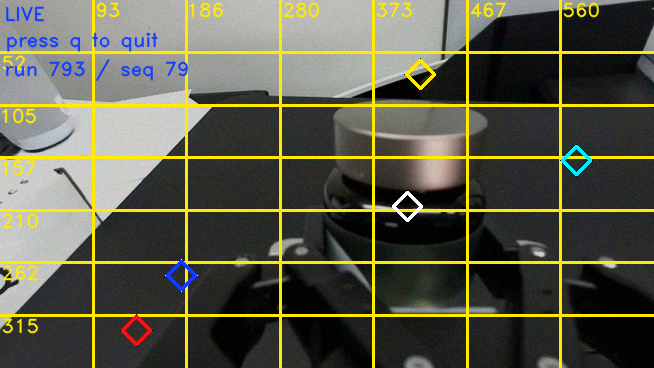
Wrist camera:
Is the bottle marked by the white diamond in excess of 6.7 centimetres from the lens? yes
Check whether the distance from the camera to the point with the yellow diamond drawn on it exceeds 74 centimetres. yes
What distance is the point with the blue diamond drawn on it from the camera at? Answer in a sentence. From the lens, the point with the blue diamond drawn on it is about 40.2 centimetres away.
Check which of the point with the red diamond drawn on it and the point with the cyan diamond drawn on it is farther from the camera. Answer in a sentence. Comparing the point with the cyan diamond drawn on it and the point with the red diamond drawn on it, the more distant object is the point with the cyan diamond drawn on it.
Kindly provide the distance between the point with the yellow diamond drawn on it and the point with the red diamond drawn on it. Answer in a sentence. Taking depth into account, the point with the yellow diamond drawn on it and the point with the red diamond drawn on it are 108.7 centimetres apart.
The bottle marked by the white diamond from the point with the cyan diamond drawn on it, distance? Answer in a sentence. Going straight from the bottle marked by the white diamond to the point with the cyan diamond drawn on it covers 42.8 centimetres.
